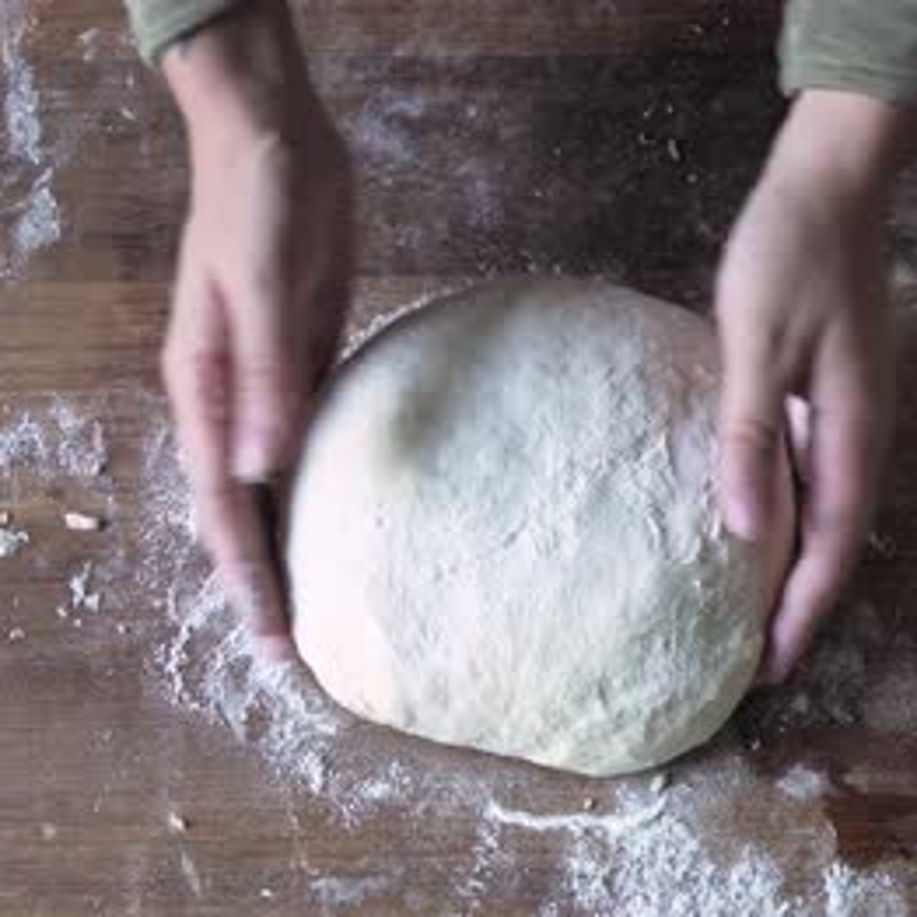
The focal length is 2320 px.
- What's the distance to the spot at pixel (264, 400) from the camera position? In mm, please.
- 985 mm or so.
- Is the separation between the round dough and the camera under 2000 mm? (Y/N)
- Y.
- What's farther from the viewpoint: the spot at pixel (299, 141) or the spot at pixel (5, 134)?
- The spot at pixel (5, 134) sits farther back.
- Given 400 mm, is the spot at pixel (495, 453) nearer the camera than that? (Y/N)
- N.
